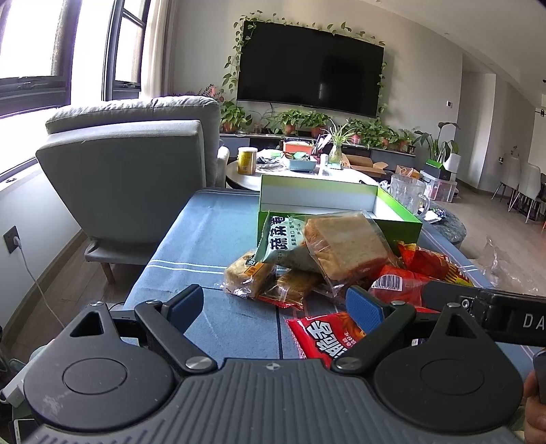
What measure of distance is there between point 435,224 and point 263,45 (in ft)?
7.588

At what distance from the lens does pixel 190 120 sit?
64.0cm

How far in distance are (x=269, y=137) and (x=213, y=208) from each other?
206.5cm

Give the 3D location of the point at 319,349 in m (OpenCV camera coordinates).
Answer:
(0.042, 0.105, 0.205)

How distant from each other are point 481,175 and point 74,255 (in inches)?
204.30

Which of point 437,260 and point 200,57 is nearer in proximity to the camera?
point 437,260

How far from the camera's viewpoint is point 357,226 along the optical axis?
0.316m

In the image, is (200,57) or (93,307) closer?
(93,307)

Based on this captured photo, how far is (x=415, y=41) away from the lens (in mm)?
2168

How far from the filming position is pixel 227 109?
2.293 meters

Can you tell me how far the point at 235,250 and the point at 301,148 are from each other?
1.160 metres

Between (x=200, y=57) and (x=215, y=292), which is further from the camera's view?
(x=200, y=57)

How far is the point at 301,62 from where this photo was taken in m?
2.249

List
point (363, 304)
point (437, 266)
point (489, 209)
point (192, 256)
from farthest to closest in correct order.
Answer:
1. point (489, 209)
2. point (192, 256)
3. point (437, 266)
4. point (363, 304)

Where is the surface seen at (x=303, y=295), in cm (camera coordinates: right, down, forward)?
(3.7, 7.7, 28.8)

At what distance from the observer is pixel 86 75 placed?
1.114m

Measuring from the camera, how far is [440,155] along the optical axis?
264.0 centimetres

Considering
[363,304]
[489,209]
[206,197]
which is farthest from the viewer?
[489,209]

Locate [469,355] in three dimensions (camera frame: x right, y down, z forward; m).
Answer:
(0.058, 0.037, 0.051)

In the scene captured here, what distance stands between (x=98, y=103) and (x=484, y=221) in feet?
11.277

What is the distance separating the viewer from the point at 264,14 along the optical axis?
195.1 centimetres

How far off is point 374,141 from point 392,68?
39.71 inches

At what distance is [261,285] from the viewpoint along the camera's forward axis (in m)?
0.295
